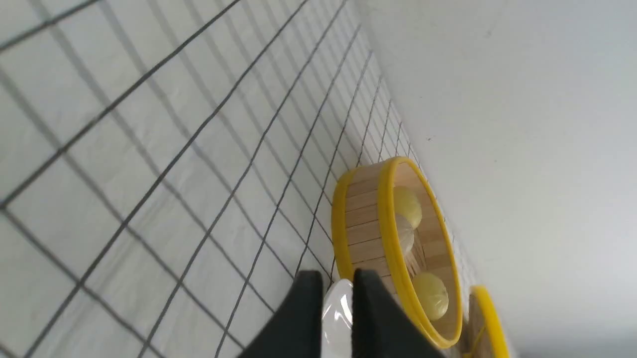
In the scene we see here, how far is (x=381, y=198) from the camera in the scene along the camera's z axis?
17.36 inches

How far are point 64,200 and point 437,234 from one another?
0.48 m

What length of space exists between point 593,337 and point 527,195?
1.539 ft

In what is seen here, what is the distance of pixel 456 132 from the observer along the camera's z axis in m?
0.82

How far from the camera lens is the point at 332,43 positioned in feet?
1.92

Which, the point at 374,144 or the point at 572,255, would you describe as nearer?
the point at 374,144

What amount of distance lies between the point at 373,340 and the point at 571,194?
87.0 centimetres

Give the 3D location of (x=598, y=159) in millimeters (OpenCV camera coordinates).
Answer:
(479, -44, 779)

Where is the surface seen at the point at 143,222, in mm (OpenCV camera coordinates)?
(-95, 20, 241)

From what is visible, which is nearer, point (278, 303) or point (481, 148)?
point (278, 303)

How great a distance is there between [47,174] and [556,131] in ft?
2.54

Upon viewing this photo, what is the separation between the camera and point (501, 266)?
0.99 meters

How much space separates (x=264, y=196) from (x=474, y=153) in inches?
23.09

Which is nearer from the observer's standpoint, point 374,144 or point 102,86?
point 102,86

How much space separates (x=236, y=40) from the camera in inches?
14.20

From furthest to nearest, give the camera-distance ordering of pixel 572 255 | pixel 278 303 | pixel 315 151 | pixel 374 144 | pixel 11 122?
pixel 572 255 → pixel 374 144 → pixel 315 151 → pixel 278 303 → pixel 11 122

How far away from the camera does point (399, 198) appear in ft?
1.73

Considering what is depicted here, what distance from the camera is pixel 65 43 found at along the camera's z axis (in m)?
0.21

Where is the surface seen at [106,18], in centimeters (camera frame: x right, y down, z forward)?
(-11.4, -8.8, 23.9)

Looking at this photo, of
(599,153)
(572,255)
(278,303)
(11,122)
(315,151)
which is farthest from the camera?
(572,255)

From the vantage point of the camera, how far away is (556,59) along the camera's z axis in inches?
27.35

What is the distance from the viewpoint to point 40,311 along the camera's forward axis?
0.18m

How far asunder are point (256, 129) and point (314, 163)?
10.4 centimetres
